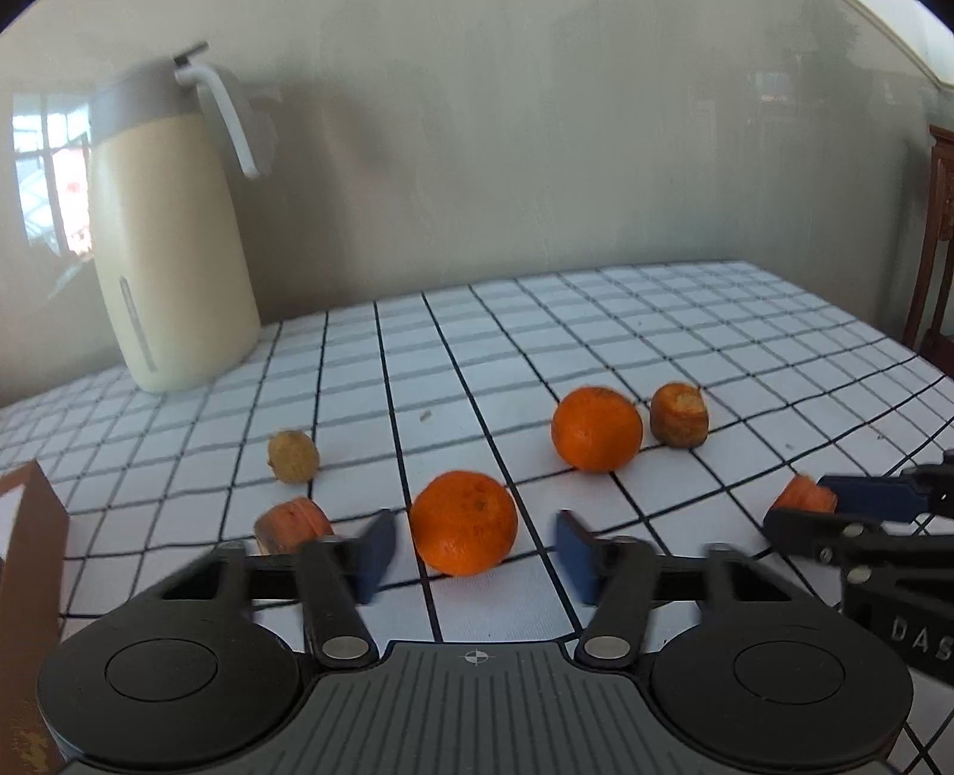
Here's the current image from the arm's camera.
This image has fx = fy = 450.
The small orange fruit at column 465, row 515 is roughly 4 centimeters across.
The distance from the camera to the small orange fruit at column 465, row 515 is 15 centimeters.
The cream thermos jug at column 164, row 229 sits 25 centimeters from the camera.
